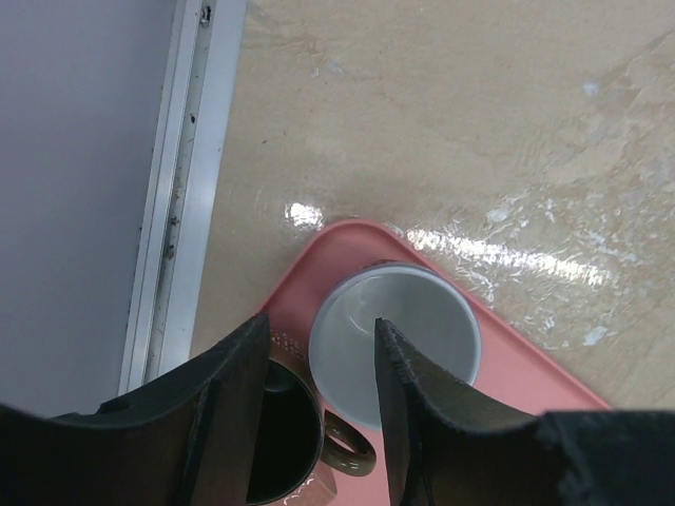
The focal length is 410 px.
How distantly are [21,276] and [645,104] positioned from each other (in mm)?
349

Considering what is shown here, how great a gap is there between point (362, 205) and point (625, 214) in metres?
0.160

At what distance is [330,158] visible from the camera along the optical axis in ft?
0.809

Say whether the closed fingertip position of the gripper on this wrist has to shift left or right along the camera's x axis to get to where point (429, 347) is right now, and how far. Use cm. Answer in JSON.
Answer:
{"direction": "right", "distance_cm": 4.4}

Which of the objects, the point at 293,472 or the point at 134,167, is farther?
the point at 134,167

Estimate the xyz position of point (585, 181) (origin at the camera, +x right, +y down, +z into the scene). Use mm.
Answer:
(146, -45, 245)

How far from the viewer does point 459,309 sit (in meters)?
0.161

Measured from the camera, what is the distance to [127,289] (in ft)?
0.907

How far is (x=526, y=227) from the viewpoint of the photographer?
0.815ft

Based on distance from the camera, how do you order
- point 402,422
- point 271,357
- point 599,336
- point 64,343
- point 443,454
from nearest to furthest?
point 443,454 → point 402,422 → point 271,357 → point 64,343 → point 599,336

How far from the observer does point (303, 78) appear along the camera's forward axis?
0.243m

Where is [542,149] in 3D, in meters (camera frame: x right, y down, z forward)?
(0.119, -0.064, 0.244)

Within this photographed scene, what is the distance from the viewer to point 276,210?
0.820 ft

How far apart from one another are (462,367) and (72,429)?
0.144m

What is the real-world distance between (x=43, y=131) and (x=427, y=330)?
196mm

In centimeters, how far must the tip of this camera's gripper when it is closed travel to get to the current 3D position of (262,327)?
2.6

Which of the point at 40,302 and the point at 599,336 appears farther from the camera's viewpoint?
the point at 599,336

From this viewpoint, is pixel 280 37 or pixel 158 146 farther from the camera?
pixel 158 146

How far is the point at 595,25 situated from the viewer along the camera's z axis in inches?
9.34

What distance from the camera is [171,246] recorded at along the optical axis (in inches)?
10.68

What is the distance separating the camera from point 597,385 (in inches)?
10.12

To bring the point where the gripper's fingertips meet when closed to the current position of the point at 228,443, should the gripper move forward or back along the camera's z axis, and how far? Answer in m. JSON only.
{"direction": "back", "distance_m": 0.056}

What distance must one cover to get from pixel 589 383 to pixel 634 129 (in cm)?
15.8

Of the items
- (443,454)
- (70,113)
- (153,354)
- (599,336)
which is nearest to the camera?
(443,454)

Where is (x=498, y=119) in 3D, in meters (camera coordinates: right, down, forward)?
(0.092, -0.081, 0.243)

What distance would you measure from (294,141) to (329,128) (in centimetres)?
2.2

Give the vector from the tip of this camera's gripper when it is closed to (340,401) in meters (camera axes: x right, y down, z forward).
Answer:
(0.006, 0.034, 0.019)
